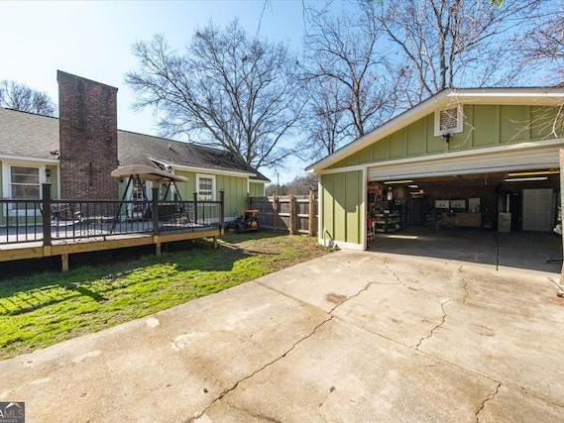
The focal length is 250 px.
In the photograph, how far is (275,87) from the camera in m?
21.4

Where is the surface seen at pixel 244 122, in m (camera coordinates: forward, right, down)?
(22.22, -3.34, -7.89)

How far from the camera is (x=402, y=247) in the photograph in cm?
822

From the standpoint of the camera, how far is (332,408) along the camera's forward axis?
1.90 meters

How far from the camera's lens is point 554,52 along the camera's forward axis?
160 inches

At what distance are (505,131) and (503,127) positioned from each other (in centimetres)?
9

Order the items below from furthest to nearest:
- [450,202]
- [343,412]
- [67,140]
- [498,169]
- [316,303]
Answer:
[450,202]
[67,140]
[498,169]
[316,303]
[343,412]

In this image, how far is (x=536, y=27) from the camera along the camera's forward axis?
13.4 ft

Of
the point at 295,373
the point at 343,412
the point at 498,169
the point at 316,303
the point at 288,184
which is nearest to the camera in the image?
the point at 343,412

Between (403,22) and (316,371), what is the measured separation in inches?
654

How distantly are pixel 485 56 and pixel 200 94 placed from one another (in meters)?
18.3

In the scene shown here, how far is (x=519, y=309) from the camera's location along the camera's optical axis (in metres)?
3.63

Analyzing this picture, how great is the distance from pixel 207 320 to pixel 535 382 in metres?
3.33

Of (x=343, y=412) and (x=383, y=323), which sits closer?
(x=343, y=412)

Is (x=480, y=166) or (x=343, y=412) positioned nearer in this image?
(x=343, y=412)

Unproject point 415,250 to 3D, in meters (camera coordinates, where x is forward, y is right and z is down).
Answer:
(7.73, 4.08, 1.18)

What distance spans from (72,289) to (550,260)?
10083 mm

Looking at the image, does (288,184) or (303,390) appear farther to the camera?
(288,184)

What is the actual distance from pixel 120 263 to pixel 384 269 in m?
6.06

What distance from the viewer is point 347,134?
1903 cm

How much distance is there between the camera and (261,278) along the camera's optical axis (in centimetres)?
494

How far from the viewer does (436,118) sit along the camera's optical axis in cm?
611

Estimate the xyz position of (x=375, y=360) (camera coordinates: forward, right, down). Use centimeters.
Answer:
(249, 92, 147)
